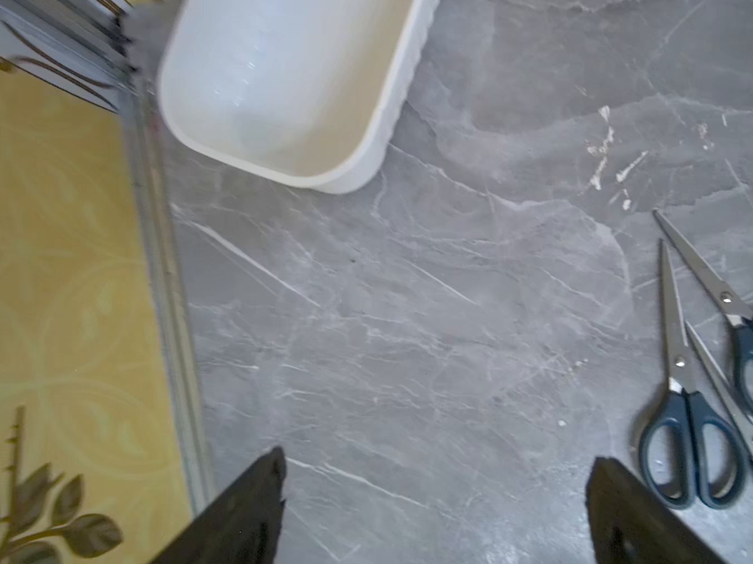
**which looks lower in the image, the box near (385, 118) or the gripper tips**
The gripper tips.

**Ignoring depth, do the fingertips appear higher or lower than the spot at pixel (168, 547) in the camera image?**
Higher.

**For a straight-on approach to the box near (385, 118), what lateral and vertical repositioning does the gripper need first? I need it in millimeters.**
Left by 29mm, up by 59mm.

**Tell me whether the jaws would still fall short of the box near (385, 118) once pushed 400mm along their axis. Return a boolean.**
False

